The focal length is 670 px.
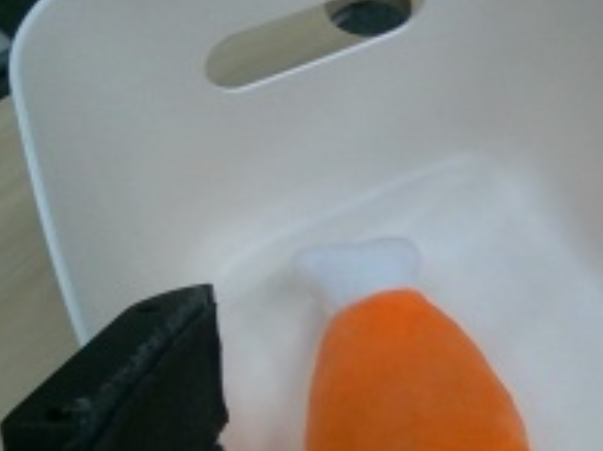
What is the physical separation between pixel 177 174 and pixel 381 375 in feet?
0.351

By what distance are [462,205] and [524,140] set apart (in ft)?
0.136

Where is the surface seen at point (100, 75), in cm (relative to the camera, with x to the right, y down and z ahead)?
(-5.8, -4.4, 21.6)

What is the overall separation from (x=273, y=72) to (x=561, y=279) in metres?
0.189

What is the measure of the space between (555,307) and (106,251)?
0.186 metres

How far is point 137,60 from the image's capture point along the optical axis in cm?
22.3

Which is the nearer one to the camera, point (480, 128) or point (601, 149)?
point (601, 149)

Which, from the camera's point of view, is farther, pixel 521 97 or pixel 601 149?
pixel 521 97

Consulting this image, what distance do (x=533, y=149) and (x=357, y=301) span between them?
0.117 meters

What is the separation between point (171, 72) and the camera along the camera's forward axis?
232 mm

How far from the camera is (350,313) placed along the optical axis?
244 mm

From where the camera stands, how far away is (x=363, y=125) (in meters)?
0.287

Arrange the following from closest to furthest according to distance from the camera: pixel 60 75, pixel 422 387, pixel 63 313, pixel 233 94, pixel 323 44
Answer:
pixel 60 75 < pixel 422 387 < pixel 233 94 < pixel 63 313 < pixel 323 44

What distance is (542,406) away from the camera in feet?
0.857

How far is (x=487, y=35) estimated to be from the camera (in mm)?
270

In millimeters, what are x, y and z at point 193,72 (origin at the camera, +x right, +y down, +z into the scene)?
(-34, -50, 235)

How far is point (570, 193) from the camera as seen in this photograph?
29.1 cm

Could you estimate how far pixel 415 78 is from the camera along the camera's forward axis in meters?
0.278

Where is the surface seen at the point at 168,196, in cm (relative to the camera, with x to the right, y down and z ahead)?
(-4.8, -1.0, 26.6)

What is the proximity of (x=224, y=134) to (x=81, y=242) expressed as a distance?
0.097 m

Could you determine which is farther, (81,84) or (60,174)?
(81,84)

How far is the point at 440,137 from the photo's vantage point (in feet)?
1.017

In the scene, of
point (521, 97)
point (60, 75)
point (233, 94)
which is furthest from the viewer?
point (521, 97)
